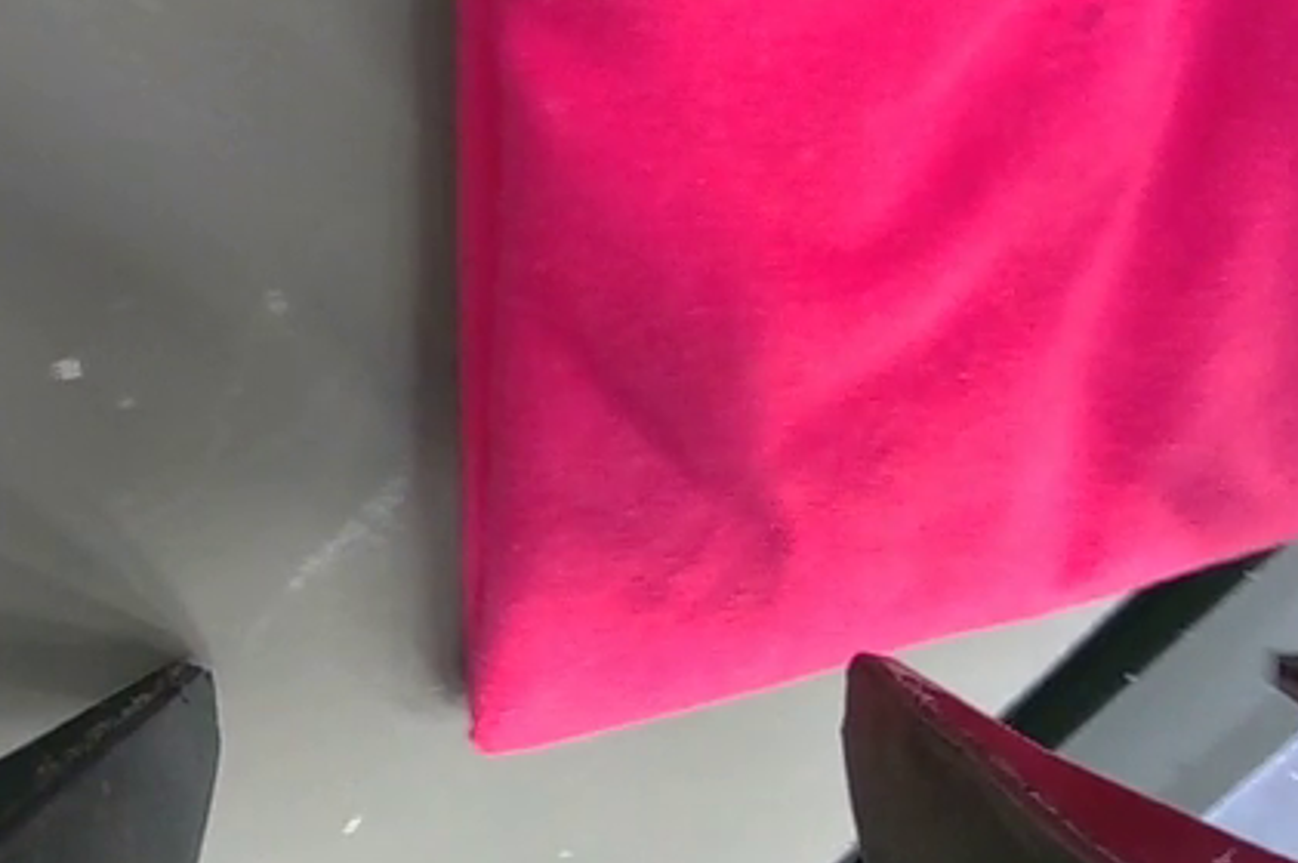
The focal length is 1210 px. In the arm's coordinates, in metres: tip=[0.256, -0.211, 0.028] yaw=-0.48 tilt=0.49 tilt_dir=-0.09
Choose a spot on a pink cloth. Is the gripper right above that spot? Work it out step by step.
Pink cloth: at (975, 180)
Spot straight below the gripper: (502, 659)
Error right in the picture ≈ 0.052 m
Error up in the picture ≈ 0.058 m
Picture right, in the arm's axes = (cos(yaw), sin(yaw)) = (cos(-0.48), sin(-0.48)) = (0.887, -0.462)
Picture up, in the arm's axes = (-sin(yaw), cos(yaw)) = (0.462, 0.887)
Move = error right × picture right + error up × picture up = 0.052 × (0.887, -0.462) + 0.058 × (0.462, 0.887) = (0.073, 0.027) m
Goal = tip + move = (0.256, -0.211) + (0.073, 0.027) = (0.329, -0.184) m
Distance to move = √(0.073² + 0.027²) = 0.078 m
Lined up (within 0.02 m)? 0.078 ≥ 0.02, so no
